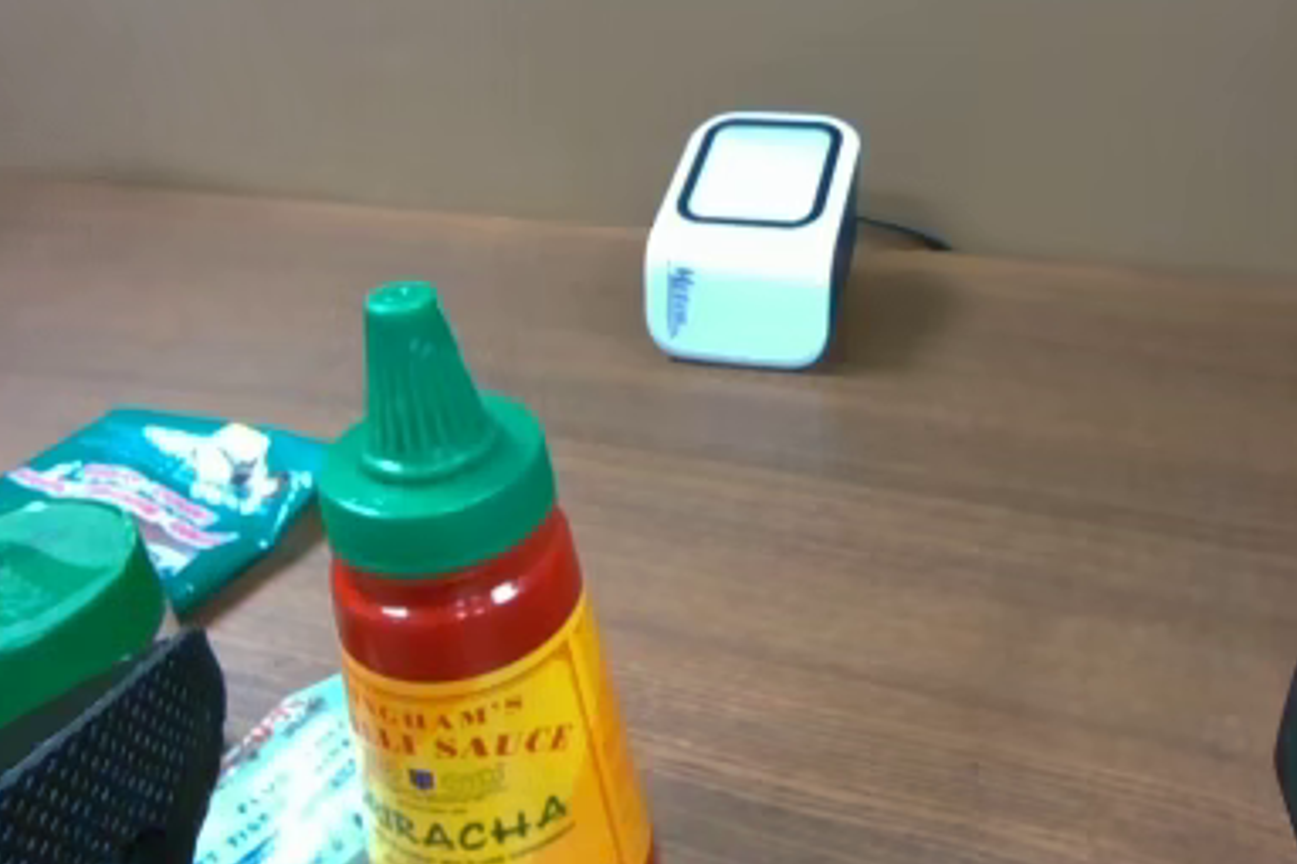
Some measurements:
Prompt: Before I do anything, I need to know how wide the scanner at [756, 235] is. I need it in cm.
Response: 10

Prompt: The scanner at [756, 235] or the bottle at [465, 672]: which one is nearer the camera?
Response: bottle

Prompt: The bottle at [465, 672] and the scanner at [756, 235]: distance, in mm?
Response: 343

